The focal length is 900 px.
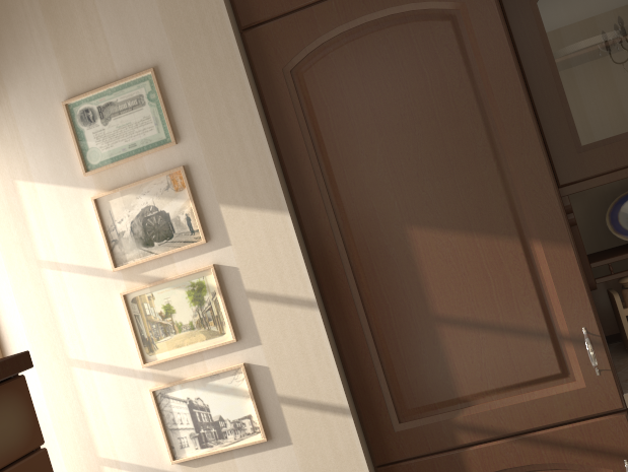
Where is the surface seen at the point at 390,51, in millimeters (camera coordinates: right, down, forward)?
(179, -436, 2114)

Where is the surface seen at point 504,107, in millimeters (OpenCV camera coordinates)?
(436, -295, 2055)

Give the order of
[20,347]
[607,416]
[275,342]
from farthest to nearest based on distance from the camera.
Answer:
[20,347] > [275,342] > [607,416]

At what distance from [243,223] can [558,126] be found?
2.78 ft

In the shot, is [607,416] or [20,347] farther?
[20,347]

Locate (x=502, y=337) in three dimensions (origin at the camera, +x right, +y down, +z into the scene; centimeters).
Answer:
(44, 24, 211)

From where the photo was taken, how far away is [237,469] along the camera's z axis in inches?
88.8

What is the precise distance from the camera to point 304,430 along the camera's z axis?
2204 mm

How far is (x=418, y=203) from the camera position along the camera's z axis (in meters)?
2.13

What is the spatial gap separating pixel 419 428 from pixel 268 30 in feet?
3.37

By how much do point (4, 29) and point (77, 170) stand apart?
42cm

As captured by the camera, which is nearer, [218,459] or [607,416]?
[607,416]

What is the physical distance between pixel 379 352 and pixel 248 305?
34cm

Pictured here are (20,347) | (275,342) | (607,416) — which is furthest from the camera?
(20,347)

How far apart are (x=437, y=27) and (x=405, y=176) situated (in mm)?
352

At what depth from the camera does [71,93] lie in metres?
2.28

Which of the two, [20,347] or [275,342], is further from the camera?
[20,347]

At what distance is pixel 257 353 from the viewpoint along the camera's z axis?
7.27 ft

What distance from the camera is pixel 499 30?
6.71 feet

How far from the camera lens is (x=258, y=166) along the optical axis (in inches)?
85.7

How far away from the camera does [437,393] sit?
2.16 m

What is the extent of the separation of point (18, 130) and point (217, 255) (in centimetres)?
63

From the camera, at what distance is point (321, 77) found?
2.16m
